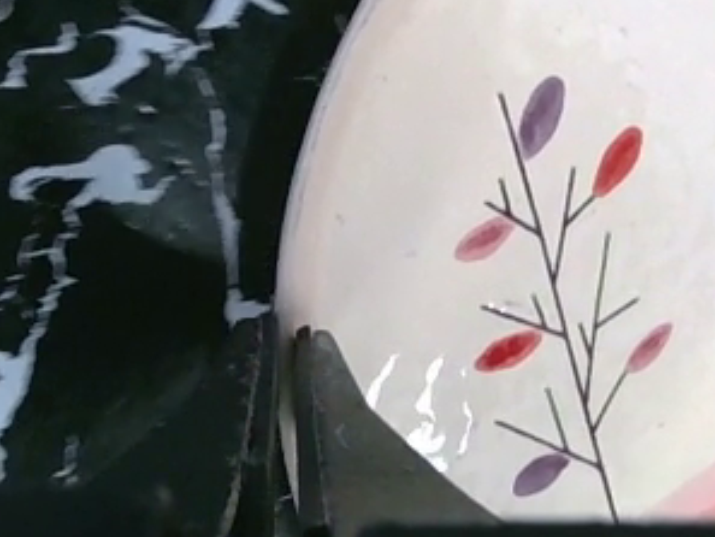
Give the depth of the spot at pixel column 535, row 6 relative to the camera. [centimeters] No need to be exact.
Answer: 17 centimeters
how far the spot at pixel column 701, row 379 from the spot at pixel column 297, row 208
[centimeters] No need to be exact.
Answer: 10 centimeters
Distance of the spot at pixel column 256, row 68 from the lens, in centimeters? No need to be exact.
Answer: 15 centimeters
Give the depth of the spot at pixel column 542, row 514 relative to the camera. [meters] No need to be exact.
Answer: 0.19 meters
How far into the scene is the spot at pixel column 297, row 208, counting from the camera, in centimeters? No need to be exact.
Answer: 16 centimeters
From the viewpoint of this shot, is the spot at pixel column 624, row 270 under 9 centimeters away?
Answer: no
